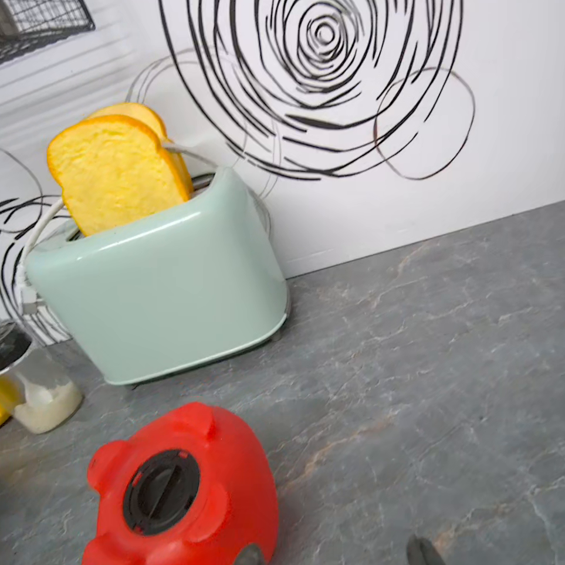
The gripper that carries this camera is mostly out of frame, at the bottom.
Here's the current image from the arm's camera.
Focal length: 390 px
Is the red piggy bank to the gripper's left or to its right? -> left
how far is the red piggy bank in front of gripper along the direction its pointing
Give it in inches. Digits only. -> 3.7
